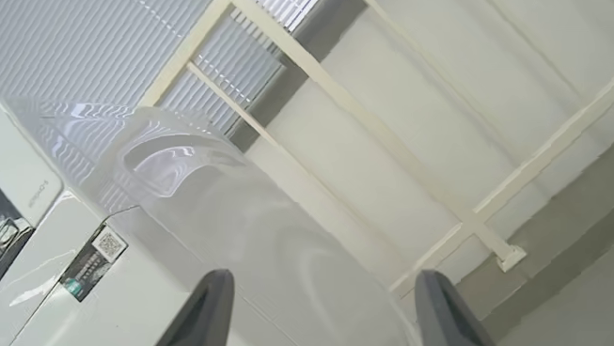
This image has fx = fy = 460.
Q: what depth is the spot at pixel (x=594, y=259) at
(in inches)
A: It's 39 inches away.
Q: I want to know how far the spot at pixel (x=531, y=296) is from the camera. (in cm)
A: About 103 centimetres.
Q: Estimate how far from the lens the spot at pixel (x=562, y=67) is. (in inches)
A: 43 inches or so.
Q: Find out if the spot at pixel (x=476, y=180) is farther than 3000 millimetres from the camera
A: no
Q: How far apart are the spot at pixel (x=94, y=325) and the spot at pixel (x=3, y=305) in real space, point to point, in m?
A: I'd say 0.09 metres.
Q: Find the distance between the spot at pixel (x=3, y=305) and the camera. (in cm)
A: That's 37 centimetres.
